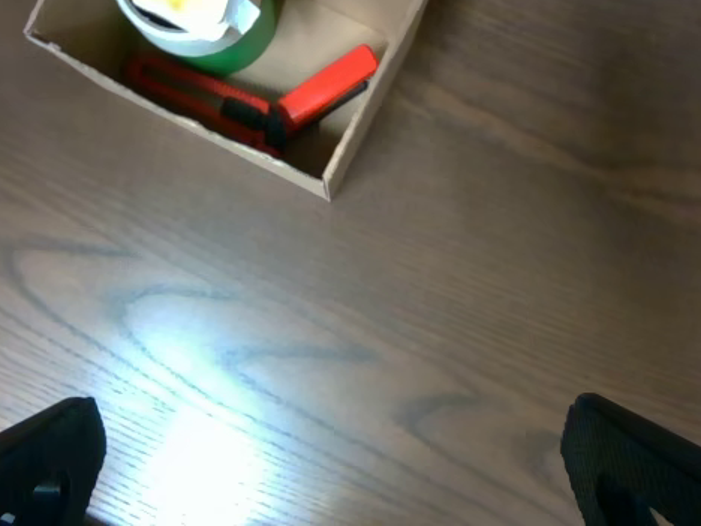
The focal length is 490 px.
How far in front of the tool tip does the small brown cardboard box located at column 336, row 18 sit along the approach axis, ignoring sideways offset? Tell me briefly. -> That'd be 13.0in.
What is the lateral distance, with direction, from the gripper tips to the small brown cardboard box located at column 336, row 18? Tell me briefly. -> It comes to 0.1in to the right.
Figure out if the end effector must move up or down in its own image frame to point at the small brown cardboard box located at column 336, row 18. Use a full sentence. -> Go up to aim at the small brown cardboard box located at column 336, row 18.
